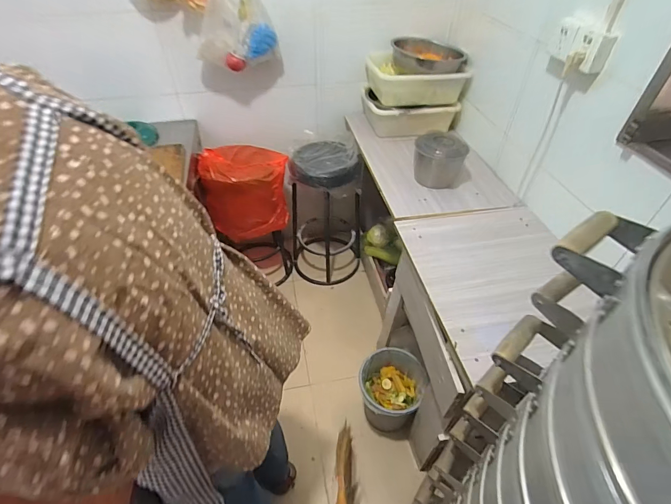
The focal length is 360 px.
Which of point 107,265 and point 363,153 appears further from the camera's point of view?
point 363,153

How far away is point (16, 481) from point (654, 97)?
128.5 centimetres

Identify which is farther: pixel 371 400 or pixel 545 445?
pixel 371 400

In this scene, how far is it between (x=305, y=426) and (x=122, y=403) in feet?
3.95

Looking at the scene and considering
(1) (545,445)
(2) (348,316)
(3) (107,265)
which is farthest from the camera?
(2) (348,316)

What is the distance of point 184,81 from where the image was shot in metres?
1.60

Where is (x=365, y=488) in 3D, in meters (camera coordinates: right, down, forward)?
(0.106, 0.845, 1.303)

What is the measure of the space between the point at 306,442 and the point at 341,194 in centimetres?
104.1

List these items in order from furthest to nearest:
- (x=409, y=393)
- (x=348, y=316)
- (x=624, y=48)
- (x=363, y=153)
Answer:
1. (x=348, y=316)
2. (x=363, y=153)
3. (x=409, y=393)
4. (x=624, y=48)

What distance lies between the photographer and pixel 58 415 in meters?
0.38

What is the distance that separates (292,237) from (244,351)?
1.41 metres

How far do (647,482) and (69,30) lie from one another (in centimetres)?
213.6

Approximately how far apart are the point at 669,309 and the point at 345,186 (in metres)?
1.38

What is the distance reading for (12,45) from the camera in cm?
156.1

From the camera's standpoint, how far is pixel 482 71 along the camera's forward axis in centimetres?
145.4

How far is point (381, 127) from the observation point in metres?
1.61

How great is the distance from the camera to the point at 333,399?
4.937 feet

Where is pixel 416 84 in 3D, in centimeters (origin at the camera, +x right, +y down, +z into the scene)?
(33.8, -69.6, 151.8)

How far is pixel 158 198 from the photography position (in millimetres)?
461

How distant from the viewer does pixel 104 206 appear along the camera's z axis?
38.2 cm

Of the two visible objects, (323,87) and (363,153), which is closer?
(363,153)

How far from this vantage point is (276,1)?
1.45 meters

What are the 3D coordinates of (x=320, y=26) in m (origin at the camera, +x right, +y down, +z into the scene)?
(-0.062, -0.957, 1.549)
